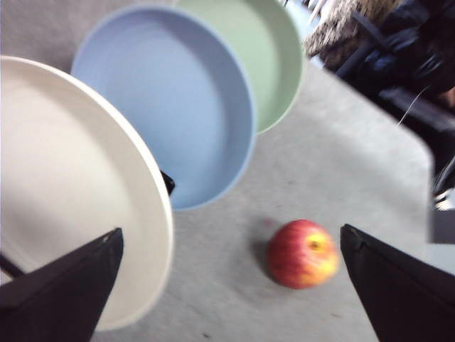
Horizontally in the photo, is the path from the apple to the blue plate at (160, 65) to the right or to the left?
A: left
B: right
A
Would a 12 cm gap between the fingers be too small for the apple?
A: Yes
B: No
B
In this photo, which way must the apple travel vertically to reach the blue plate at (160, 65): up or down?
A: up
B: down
A
